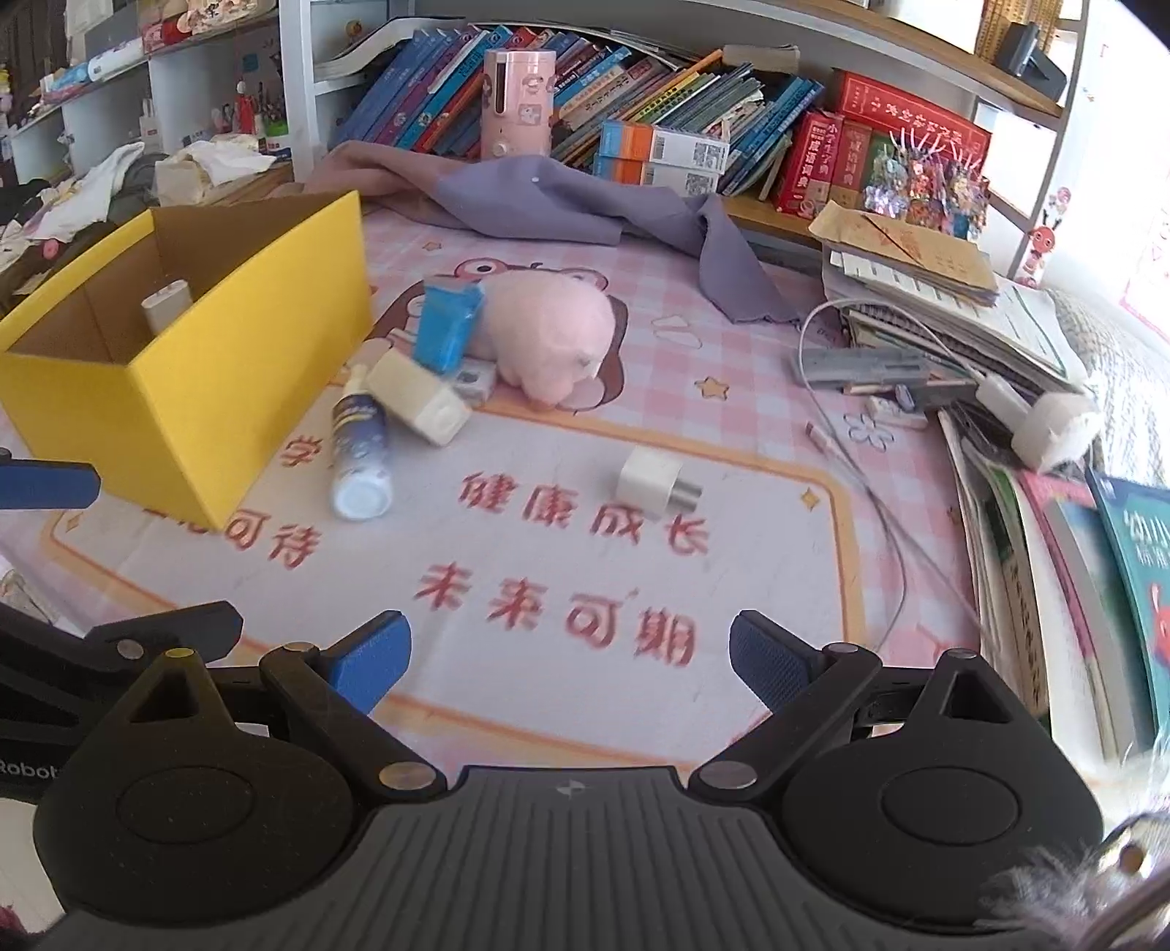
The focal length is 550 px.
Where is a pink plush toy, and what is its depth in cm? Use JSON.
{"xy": [546, 325], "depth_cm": 30.6}
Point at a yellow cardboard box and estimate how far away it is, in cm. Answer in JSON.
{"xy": [180, 418], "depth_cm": 21.4}
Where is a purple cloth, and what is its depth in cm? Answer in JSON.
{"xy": [526, 196], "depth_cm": 49.6}
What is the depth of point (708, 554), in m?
0.281
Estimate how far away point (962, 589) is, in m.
0.271
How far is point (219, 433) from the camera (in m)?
0.245
